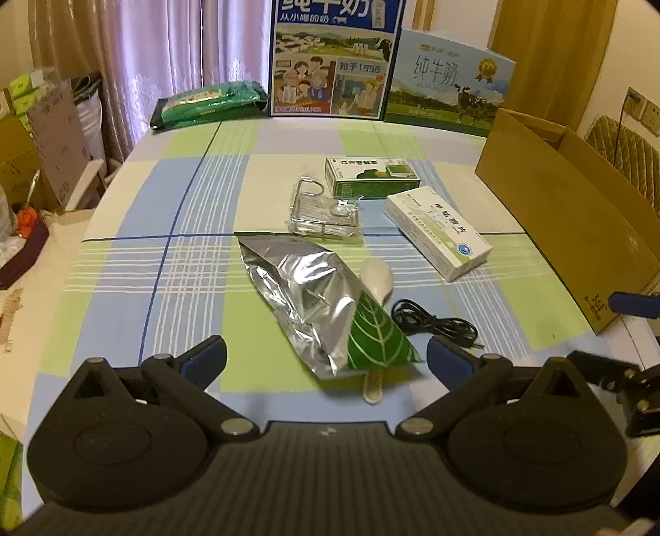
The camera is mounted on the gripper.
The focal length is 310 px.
What is the distance between the green packet at 210,101 and pixel 556,115, measured point to point in centimetres? A rough figure will do. Tell me briefly.
About 100 cm.
What's the range from the camera to the green box at 371,179 in centimetres? A rough figure will do. Tell me briefly.
The green box at 371,179 sits about 36 cm away.
What is the depth value of the shiny foil bag at 314,301 in centimetres? A rough figure will do. Tell me briefly.
That's 23 cm.
closer one? the green packet at 210,101 / the white box at 439,233
Tell me briefly.
The white box is nearer the lens.
How far off is the open cardboard box at 569,223 from whoever took this picture in centimetres? A rough figure will do. Tell me briefly.
It's about 30 cm away.
How far does the white spoon at 378,276 lie from the point of view of this shot in centimetres? A rough figure will do. Tell me briefly.
Approximately 29 cm.
